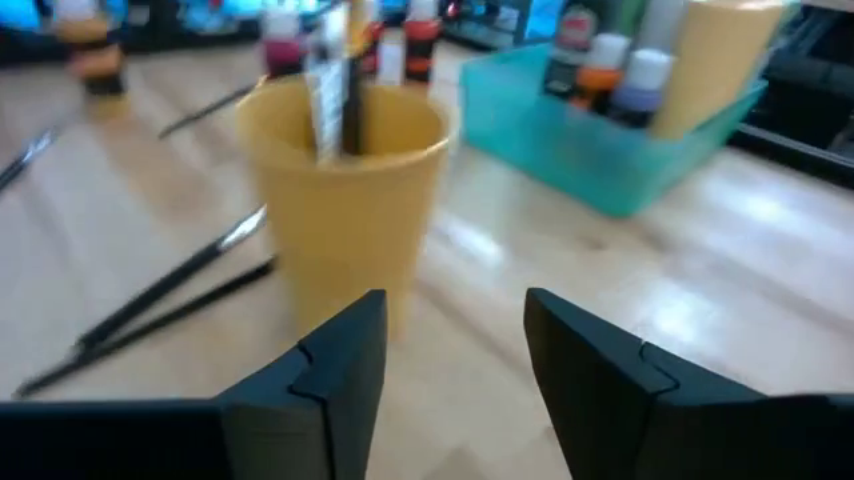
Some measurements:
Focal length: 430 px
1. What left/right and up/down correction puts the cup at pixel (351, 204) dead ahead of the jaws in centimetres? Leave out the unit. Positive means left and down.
+3.6, -1.2
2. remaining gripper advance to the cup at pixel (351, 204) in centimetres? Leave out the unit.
5.0
